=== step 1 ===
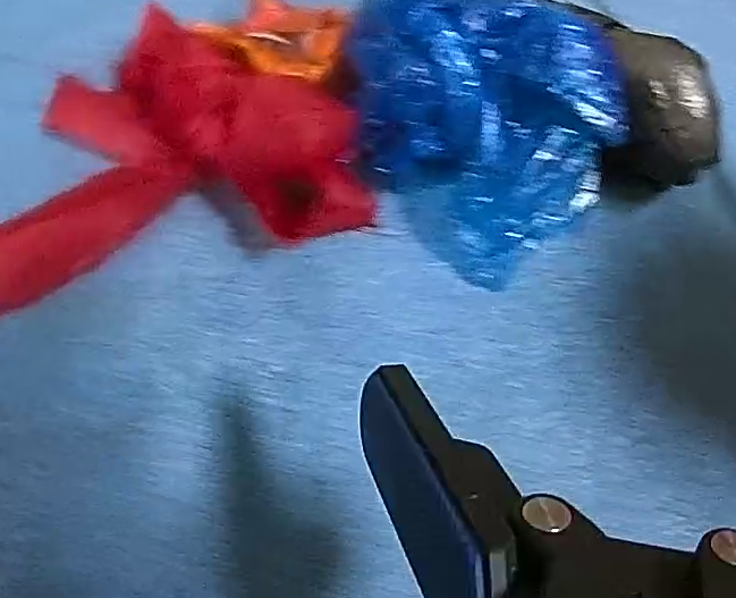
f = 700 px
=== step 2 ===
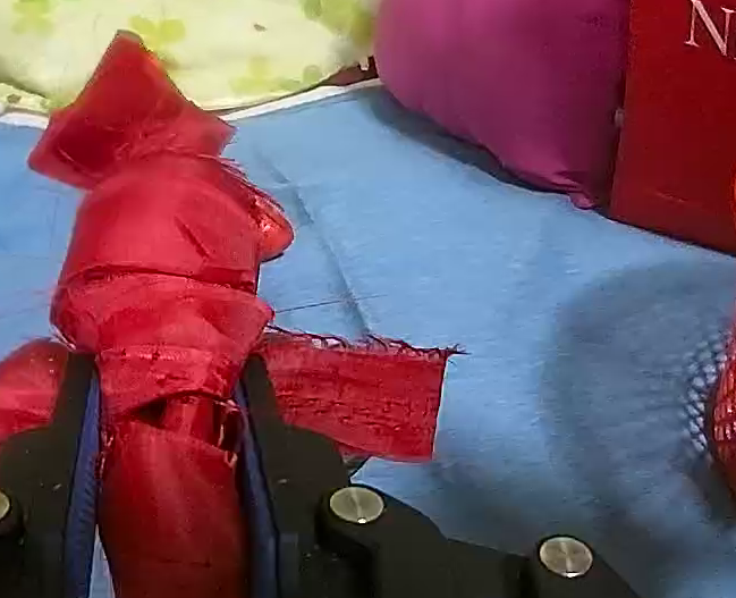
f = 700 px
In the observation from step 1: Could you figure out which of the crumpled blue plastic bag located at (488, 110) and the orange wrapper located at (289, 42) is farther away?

the orange wrapper

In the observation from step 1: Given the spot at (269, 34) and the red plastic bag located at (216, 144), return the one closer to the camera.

the red plastic bag located at (216, 144)

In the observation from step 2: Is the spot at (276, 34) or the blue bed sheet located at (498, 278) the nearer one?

the blue bed sheet located at (498, 278)

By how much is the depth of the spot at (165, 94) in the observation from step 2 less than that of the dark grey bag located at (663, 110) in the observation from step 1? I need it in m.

0.094 m

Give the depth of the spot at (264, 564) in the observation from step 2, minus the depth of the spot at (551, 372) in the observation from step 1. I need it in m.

-0.131 m

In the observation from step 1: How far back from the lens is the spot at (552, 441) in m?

0.195 m

